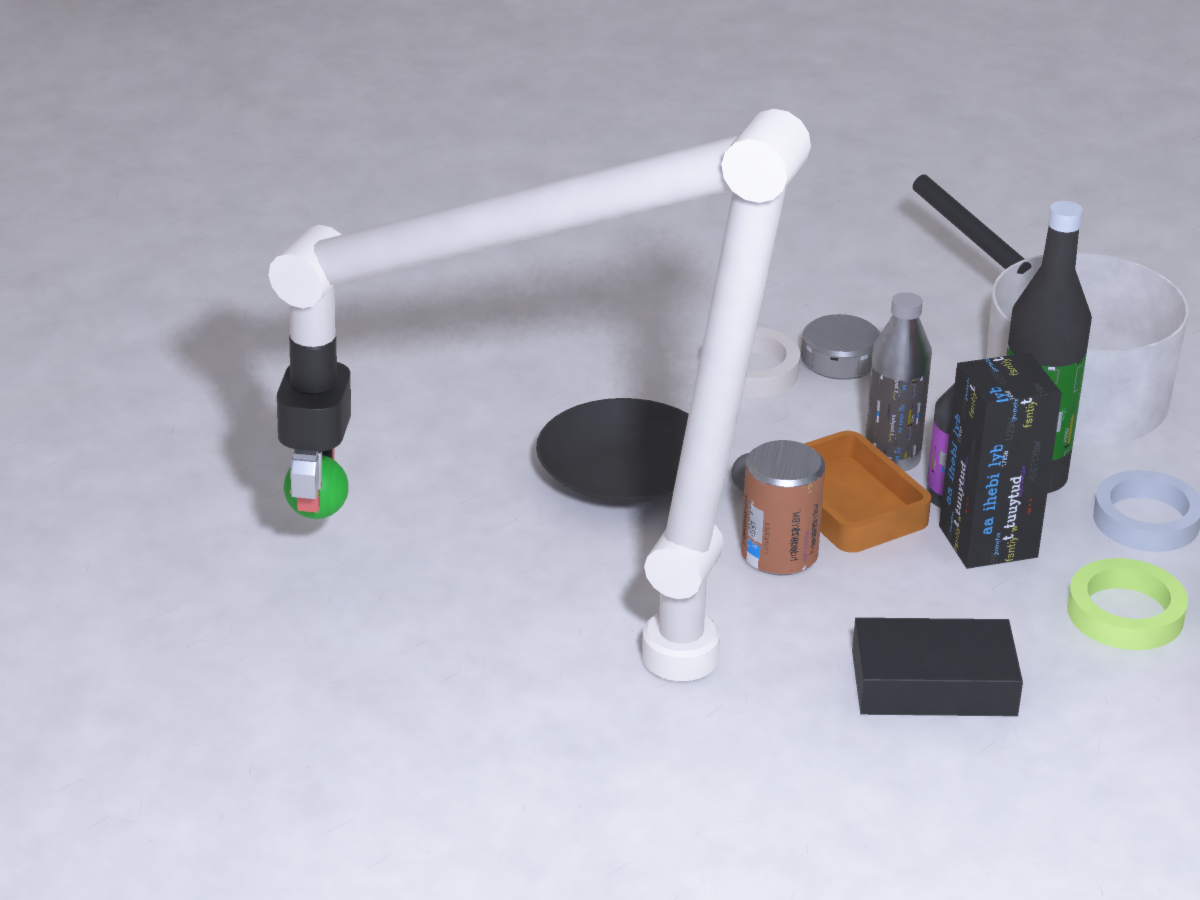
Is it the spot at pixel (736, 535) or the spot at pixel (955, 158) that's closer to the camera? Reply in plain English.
Looks like the spot at pixel (736, 535).

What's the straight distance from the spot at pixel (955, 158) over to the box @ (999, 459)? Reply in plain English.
The distance is about 0.9 m.

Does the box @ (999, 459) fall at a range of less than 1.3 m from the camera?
no

